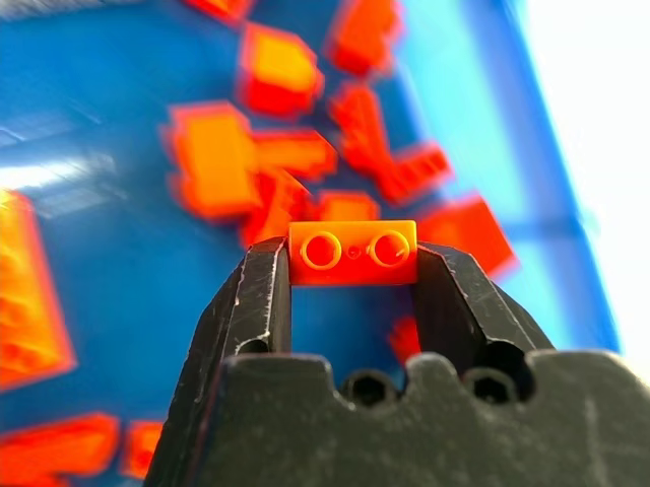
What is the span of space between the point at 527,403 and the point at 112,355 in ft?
0.415

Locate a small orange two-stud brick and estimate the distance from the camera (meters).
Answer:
[353, 252], 0.102 meters

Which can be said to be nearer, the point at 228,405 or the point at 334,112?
the point at 228,405

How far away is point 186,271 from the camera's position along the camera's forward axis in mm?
141

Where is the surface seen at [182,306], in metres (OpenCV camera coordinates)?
(-0.048, 0.022, 0.140)

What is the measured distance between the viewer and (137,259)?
0.138 metres

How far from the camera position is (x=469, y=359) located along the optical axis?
0.069 metres

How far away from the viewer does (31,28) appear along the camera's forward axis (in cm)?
13.6

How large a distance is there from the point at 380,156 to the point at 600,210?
125 millimetres

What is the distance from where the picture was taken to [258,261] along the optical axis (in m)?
0.087

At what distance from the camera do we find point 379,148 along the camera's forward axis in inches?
6.14

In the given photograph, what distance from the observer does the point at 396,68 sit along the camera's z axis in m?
0.169

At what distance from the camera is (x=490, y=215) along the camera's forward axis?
147 mm

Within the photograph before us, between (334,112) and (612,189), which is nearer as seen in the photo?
(334,112)

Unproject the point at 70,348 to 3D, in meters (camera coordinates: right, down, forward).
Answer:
(-0.081, 0.034, 0.128)

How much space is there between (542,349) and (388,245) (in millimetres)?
45

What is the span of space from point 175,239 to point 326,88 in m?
0.084

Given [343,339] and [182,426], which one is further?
[343,339]
